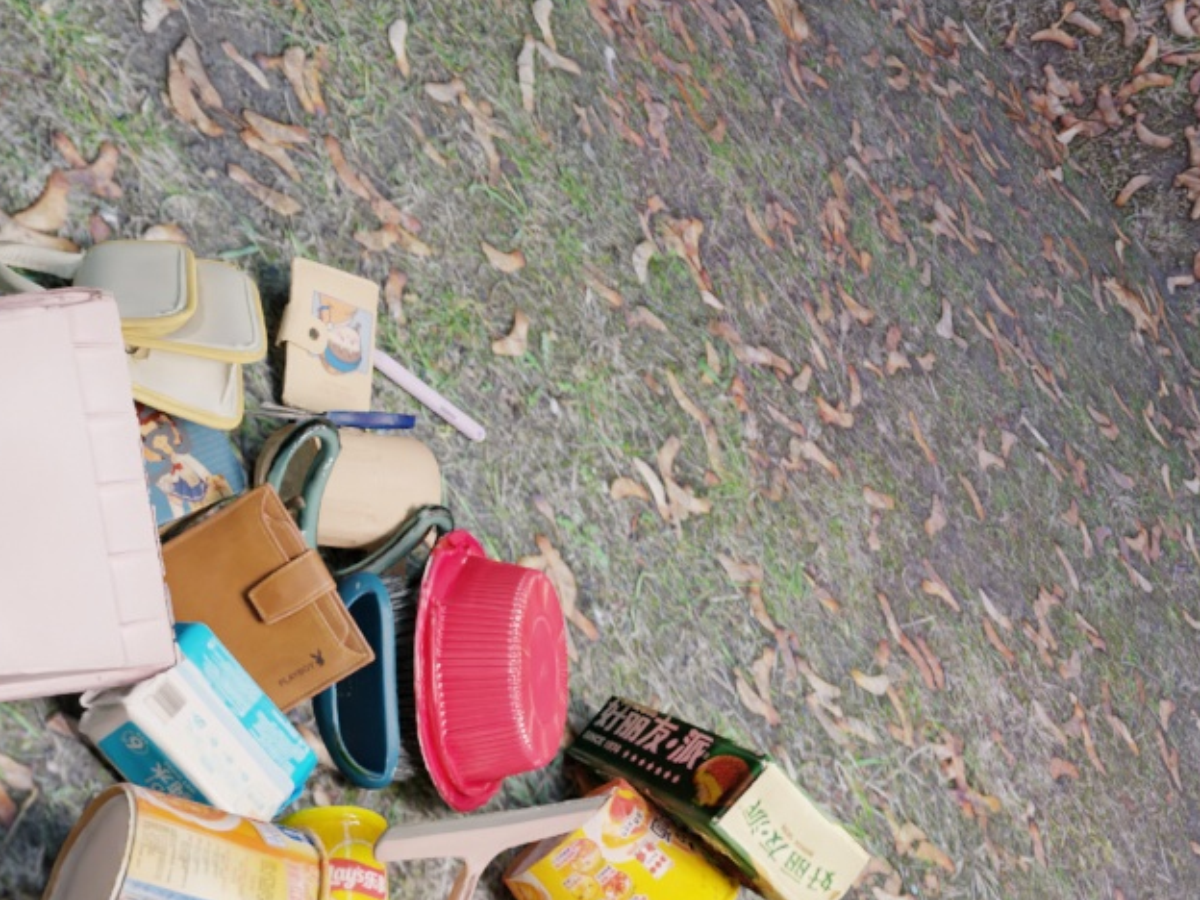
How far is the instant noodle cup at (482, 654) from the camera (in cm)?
119.9
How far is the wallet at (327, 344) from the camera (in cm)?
128.9
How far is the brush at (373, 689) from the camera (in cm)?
115.0
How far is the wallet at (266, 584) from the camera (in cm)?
110.2
